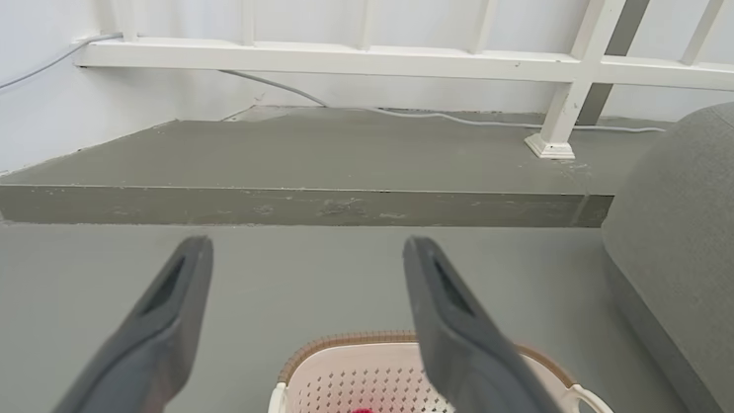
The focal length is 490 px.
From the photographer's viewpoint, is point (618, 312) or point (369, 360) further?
point (618, 312)

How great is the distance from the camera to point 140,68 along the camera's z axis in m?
0.81

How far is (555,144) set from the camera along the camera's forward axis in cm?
98.4

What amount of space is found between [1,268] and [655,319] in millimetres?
887

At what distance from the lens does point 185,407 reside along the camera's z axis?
527 millimetres

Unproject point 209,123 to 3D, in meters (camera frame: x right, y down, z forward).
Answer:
(-0.311, -0.165, 0.933)

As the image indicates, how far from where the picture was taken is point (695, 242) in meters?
0.57

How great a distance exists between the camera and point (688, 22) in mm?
1090

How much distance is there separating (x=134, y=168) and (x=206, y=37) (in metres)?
0.31

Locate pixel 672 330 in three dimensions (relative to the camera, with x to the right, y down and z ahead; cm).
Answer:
(34.1, 14.0, 58.7)

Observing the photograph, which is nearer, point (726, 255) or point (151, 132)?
point (726, 255)

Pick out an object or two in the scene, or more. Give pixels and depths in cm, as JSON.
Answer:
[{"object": "basket", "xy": [353, 379], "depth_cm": 50.0}]

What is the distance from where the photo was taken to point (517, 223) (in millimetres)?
895

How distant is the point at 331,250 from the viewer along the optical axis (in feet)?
2.57

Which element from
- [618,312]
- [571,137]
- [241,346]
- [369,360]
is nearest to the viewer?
[369,360]

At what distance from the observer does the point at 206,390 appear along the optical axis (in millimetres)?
551

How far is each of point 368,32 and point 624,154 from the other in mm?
578

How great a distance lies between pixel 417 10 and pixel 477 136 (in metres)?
0.28
